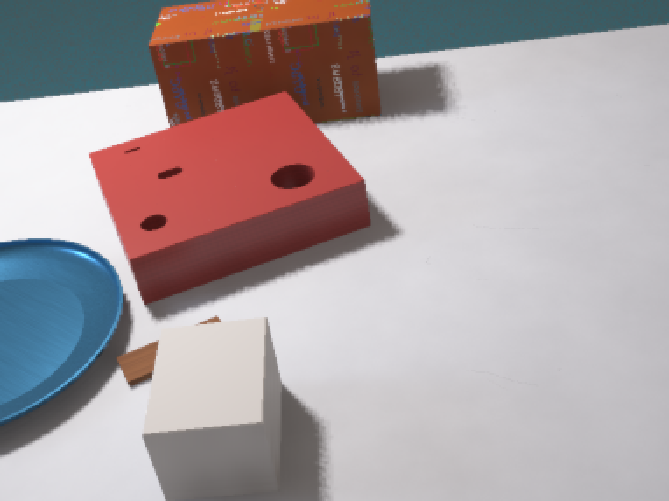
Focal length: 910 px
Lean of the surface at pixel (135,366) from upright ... 89 deg
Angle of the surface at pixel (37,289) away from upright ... 90 deg
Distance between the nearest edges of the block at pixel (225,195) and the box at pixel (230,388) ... 10 cm
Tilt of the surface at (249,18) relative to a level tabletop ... 0 deg
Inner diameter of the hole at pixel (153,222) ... 2 cm
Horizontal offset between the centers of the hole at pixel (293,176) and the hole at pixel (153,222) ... 11 cm
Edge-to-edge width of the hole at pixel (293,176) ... 3 cm
